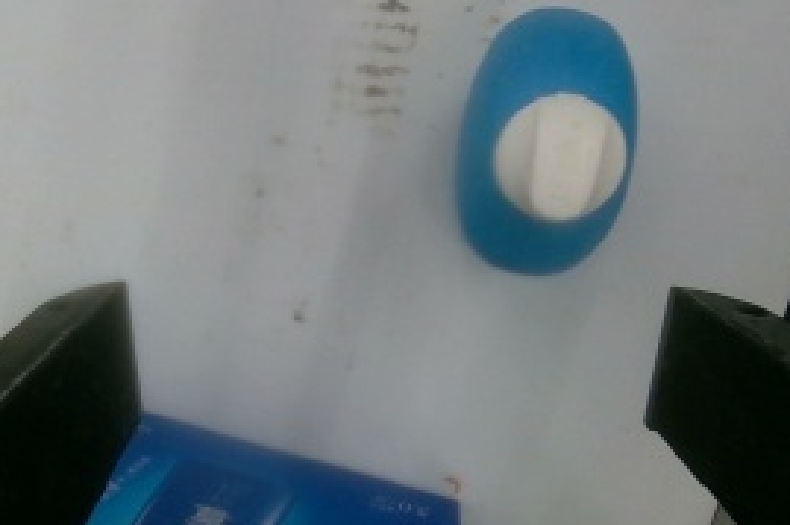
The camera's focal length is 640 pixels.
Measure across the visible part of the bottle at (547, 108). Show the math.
Physical size ~ 8.0 cm
Endpoints: (547, 10), (547, 271)
Apparent size = 271 - 10 = 261 px
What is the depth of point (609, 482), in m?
0.365
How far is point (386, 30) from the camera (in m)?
0.346
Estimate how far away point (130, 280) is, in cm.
39.4
